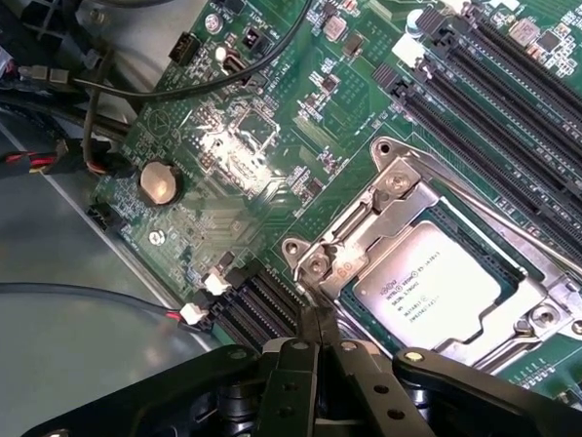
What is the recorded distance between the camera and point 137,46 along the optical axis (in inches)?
7.49

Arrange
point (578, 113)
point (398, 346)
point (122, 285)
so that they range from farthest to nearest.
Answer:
1. point (122, 285)
2. point (398, 346)
3. point (578, 113)

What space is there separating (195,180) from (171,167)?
12 mm

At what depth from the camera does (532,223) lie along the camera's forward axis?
0.438ft

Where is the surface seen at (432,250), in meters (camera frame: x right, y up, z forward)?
(0.052, -0.012, 0.141)

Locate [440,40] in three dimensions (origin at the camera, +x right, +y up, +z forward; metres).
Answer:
(0.048, 0.057, 0.122)

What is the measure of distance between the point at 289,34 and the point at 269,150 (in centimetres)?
4.7

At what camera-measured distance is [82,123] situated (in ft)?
0.641

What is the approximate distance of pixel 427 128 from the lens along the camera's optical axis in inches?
5.52

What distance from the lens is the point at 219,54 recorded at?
148 millimetres

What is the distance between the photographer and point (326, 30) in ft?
0.473

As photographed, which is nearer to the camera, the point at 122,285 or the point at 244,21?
the point at 244,21

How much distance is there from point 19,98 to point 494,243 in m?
0.234

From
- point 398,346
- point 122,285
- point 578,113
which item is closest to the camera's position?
point 578,113

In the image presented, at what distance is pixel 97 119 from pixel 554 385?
0.235 m

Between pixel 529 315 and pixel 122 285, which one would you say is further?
pixel 122 285

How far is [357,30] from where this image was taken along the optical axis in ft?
0.469

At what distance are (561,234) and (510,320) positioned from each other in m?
0.035

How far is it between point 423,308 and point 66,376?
5.15 inches

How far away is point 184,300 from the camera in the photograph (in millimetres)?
191

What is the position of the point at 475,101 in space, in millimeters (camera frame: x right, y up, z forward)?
(64, 40, 132)

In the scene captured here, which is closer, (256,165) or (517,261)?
(517,261)

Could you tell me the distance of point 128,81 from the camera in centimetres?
19.7
